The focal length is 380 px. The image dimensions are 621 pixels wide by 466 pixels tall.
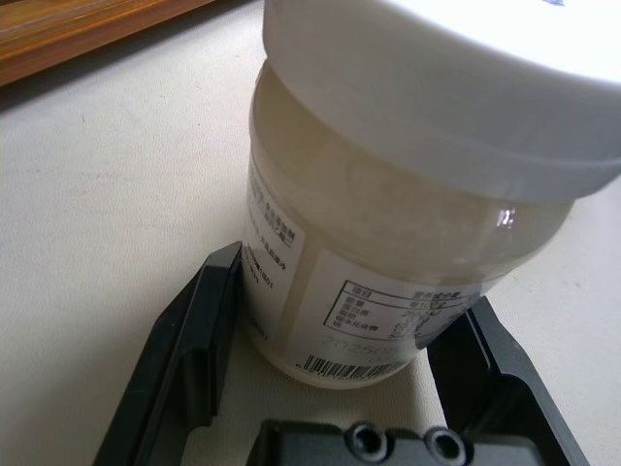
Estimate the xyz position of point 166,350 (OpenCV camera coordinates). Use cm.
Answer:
(-2.5, 2.0, 6.5)

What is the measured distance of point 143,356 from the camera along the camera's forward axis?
0.064m

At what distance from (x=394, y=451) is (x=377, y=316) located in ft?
0.066

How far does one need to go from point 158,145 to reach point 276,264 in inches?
3.63

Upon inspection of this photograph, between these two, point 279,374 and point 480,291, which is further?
point 279,374

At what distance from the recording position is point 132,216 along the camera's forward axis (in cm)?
11.6

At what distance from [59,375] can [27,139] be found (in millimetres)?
86

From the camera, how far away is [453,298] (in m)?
0.062

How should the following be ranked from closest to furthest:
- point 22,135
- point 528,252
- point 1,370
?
point 528,252
point 1,370
point 22,135

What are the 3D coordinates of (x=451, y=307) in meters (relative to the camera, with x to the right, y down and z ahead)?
(0.024, 0.012, 0.064)

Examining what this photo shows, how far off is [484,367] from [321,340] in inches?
1.19

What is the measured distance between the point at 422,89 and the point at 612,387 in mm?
115

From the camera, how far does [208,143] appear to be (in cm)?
14.0

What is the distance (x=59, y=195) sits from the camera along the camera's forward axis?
0.116 m

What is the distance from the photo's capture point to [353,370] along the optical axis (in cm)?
7.9

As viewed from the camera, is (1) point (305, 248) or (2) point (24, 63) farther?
(2) point (24, 63)

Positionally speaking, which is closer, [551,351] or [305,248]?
[305,248]

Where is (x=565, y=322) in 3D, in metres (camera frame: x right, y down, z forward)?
(0.082, 0.028, 0.121)

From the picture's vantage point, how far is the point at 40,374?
0.283 feet

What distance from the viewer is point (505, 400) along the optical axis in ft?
0.226

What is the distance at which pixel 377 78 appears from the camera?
0.048m

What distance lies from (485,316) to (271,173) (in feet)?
0.170

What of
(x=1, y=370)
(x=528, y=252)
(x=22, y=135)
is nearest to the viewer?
(x=528, y=252)
